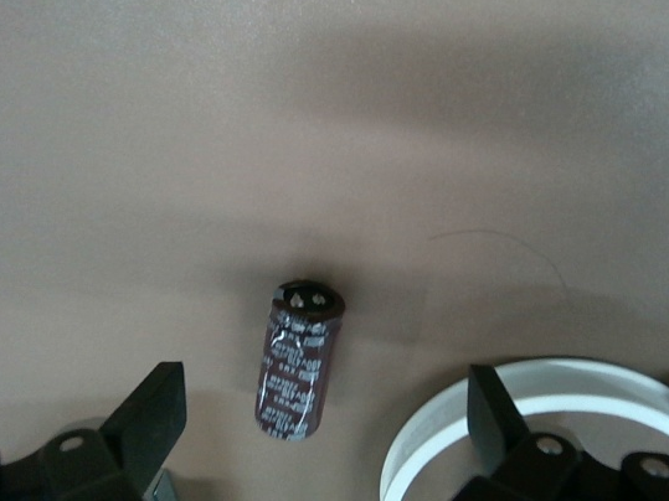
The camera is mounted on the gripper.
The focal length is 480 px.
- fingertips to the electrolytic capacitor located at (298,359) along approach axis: 2.4 cm.
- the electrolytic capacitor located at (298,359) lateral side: Left.
